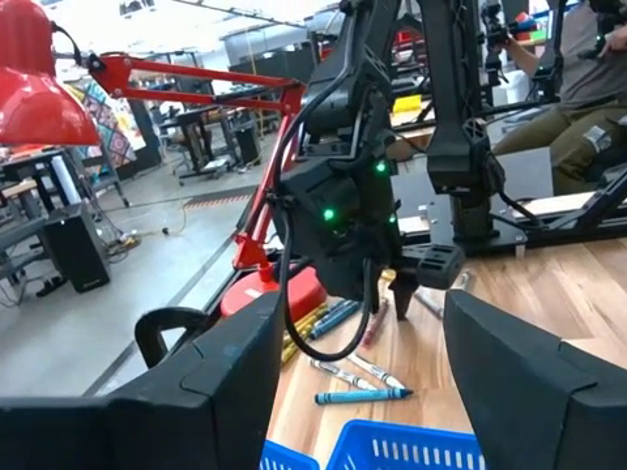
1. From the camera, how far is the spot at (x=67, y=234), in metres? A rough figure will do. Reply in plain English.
The estimated depth of the spot at (x=67, y=234) from the camera is 3.15 m.
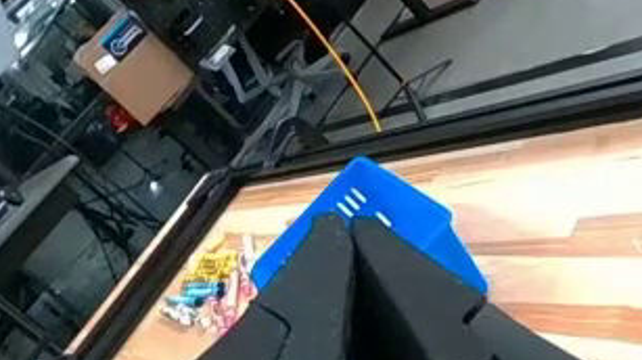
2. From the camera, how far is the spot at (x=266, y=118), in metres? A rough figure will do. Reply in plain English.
The estimated depth of the spot at (x=266, y=118) from the camera is 3.90 m.
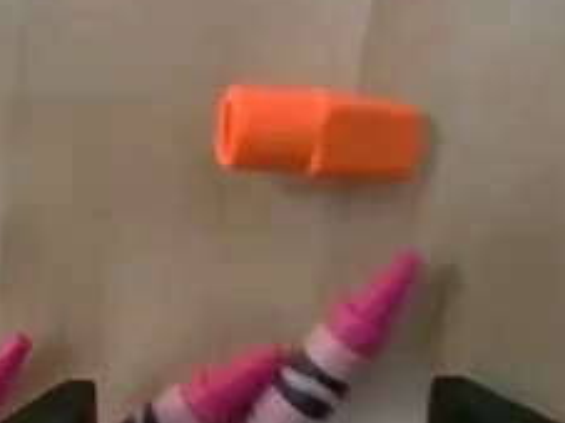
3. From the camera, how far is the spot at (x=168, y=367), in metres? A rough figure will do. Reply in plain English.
The estimated depth of the spot at (x=168, y=367) from the camera is 0.11 m.
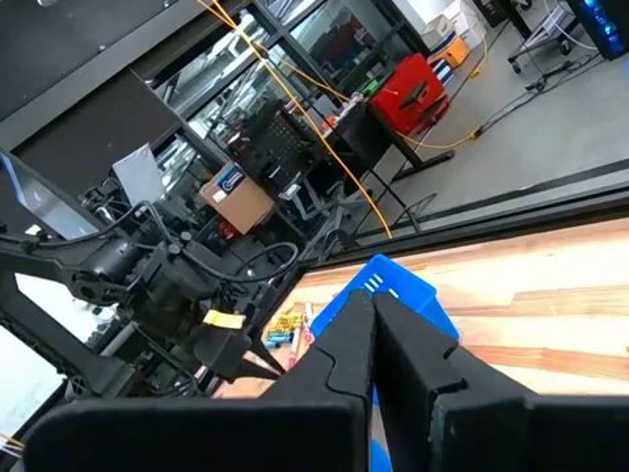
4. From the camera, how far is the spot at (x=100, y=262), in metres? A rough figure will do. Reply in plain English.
The estimated depth of the spot at (x=100, y=262) from the camera is 0.48 m.
